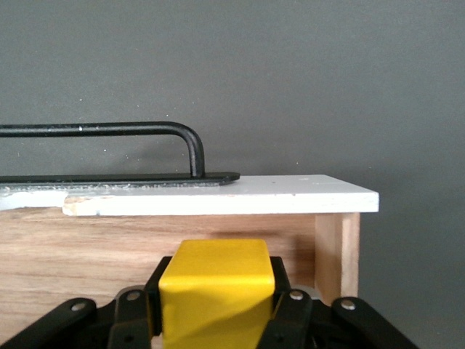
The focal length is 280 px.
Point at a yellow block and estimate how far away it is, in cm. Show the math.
Position in the image: (216, 283)
Edge pixels: (160, 294), (272, 294)
Apparent size = 272 - 160 = 112 px
Actual size ≈ 4.6 cm
Distance = focal length × actual size / apparent size = 280 × 4.6 / 112 = 11.5 cm
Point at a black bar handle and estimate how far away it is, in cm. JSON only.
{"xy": [149, 127], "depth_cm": 15.4}
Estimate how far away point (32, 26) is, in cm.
28.4
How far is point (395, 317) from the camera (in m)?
0.328
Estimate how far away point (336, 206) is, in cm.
12.5
